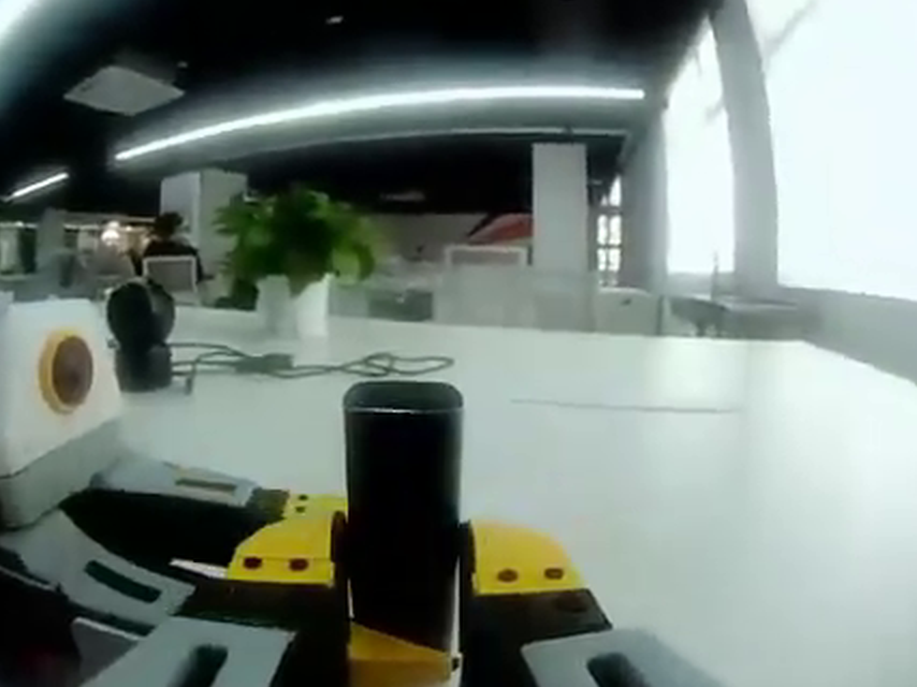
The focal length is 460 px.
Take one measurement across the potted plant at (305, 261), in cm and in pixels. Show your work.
Real size ≈ 30.3 cm
Endpoints: (228, 272), (377, 252)
Size in the image = √((377 - 228)² + (272 - 252)²) = 150 px
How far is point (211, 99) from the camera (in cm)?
375.7
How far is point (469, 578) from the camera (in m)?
0.083
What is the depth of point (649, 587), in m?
0.179
